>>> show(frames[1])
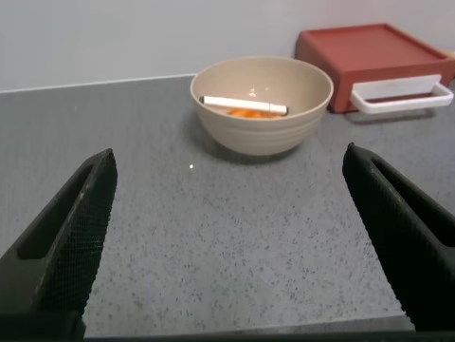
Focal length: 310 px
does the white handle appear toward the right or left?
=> right
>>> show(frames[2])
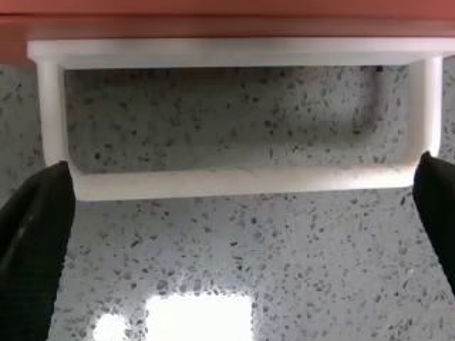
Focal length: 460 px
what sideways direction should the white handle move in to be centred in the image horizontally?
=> right
